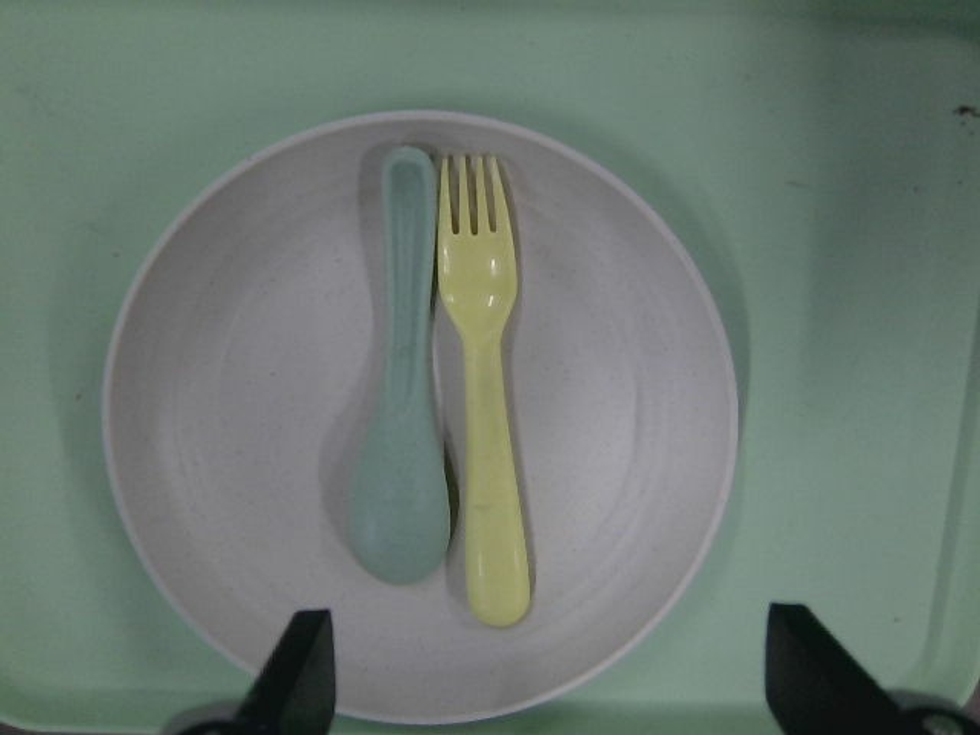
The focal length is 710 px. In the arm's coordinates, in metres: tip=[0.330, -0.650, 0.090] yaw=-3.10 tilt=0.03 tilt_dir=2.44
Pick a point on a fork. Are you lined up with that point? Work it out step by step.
Fork: at (478, 264)
Spot straight below the gripper: (525, 508)
Offset right in the picture ≈ -0.014 m
Offset up in the picture ≈ 0.083 m
Picture right, in the arm's axes = (cos(yaw), sin(yaw)) = (cos(-3.10), sin(-3.10)) = (-0.999, -0.042)
Picture up, in the arm's axes = (-sin(yaw), cos(yaw)) = (0.042, -0.999)
Move = offset right · picture right + offset up · picture up = -0.014 · (-0.999, -0.042) + 0.083 · (0.042, -0.999) = (0.017, -0.082) m
Target = tip + move = (0.330, -0.650) + (0.017, -0.082) = (0.347, -0.732) m
Length of the move = √(0.017² + (-0.082)²) = 0.084 m
Lined up (within 0.02 m)? 0.084 ≥ 0.02, so no
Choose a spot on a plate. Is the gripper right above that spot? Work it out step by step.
Plate: at (242, 371)
Spot straight below the gripper: (525, 508)
Offset right in the picture ≈ -0.094 m
Offset up in the picture ≈ 0.049 m
Picture right, in the arm's axes = (cos(yaw), sin(yaw)) = (cos(-3.10), sin(-3.10)) = (-0.999, -0.042)
Picture up, in the arm's axes = (-sin(yaw), cos(yaw)) = (0.042, -0.999)
Move = offset right · picture right + offset up · picture up = -0.094 · (-0.999, -0.042) + 0.049 · (0.042, -0.999) = (0.096, -0.045) m
Target = tip + move = (0.330, -0.650) + (0.096, -0.045) = (0.426, -0.695) m
Length of the move = √(0.096² + (-0.045)²) = 0.106 m
Lined up (within 0.02 m)? 0.106 ≥ 0.02, so no
